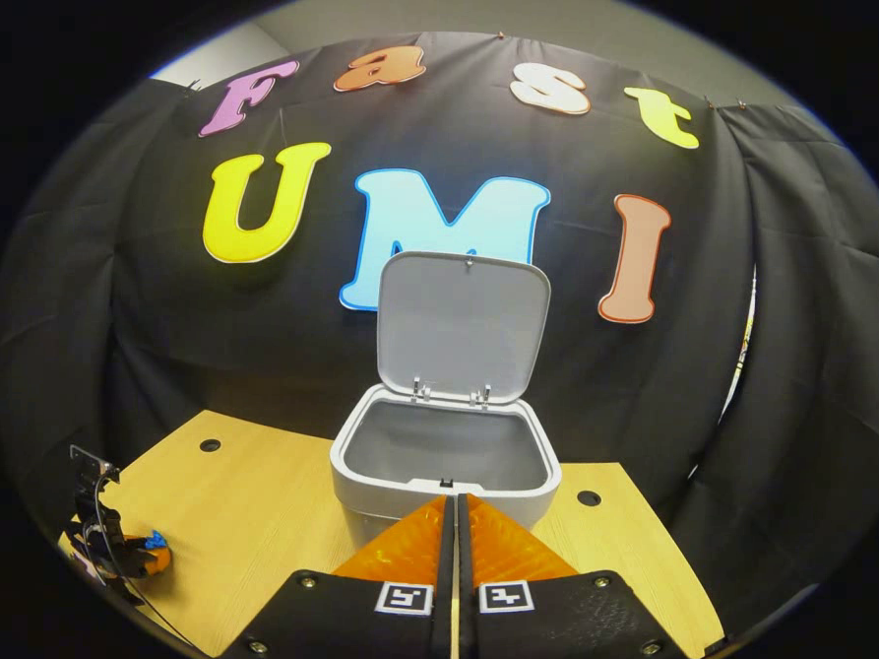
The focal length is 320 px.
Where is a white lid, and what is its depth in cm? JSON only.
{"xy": [464, 311], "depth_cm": 34.6}
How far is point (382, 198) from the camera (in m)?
0.472
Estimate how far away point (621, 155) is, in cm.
44.4
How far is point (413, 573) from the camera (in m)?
0.078
